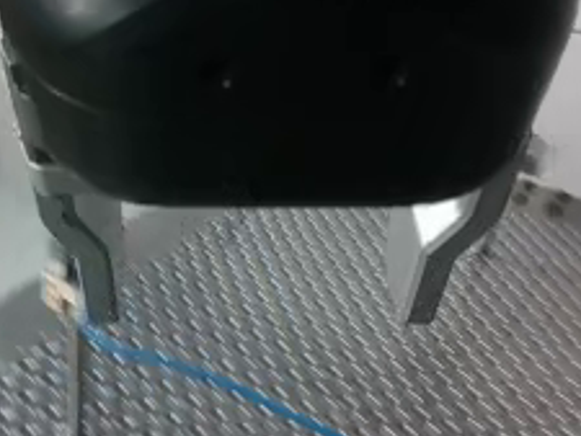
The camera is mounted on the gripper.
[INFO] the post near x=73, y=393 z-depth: 40.8 centimetres
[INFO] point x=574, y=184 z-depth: 124.3 centimetres
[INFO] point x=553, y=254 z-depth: 68.9 centimetres
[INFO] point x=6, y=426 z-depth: 43.6 centimetres
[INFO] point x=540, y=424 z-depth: 51.0 centimetres
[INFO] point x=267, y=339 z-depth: 53.9 centimetres
